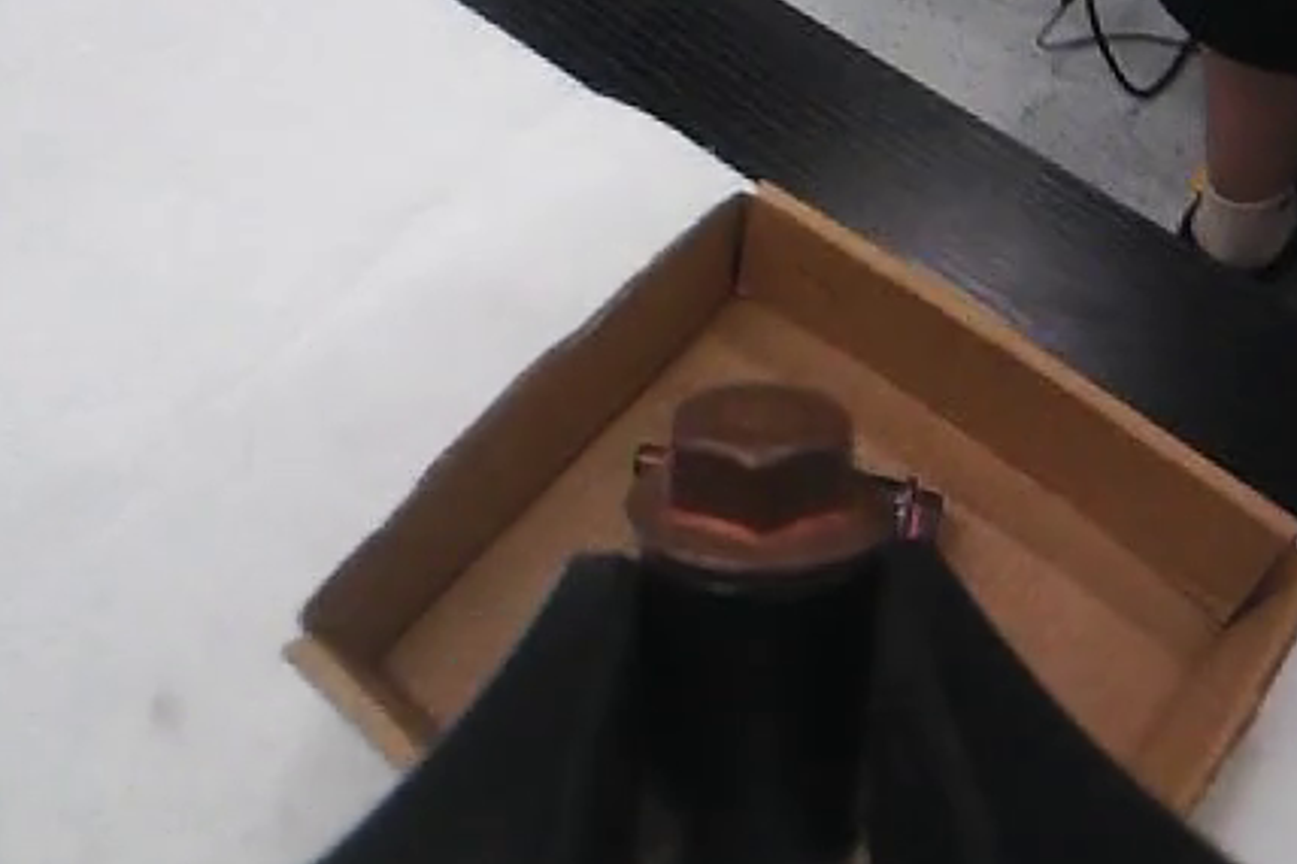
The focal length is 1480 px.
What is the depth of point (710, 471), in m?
0.106
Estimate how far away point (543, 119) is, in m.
0.431
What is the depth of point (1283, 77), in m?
0.963
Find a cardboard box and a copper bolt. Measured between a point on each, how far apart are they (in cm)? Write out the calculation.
Cardboard box: at (1143, 580), depth ≈ 34.4 cm
Copper bolt: at (759, 489), depth ≈ 10.5 cm
Offset across the image ≈ 10.8 cm
Depth offset = 34.4 - 10.5 = 23.9 cm
Distance = sqrt(offset across the image^2 + depth offset^2) = sqrt(10.8^2 + 23.9^2) = 26.2 cm
